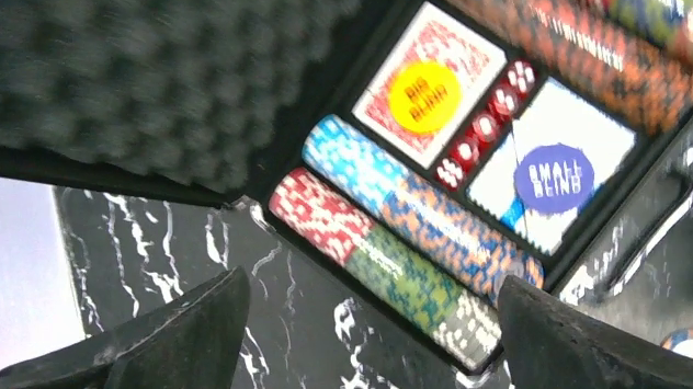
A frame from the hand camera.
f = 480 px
**Is the gripper currently to the right of the blue-white chip at (691, 343), so that it must move left? Return a boolean.**
false

**Quick check: fingertips to the blue-white chip at (691, 343), along the approach axis, how far? (in centimeters)**
5.7cm

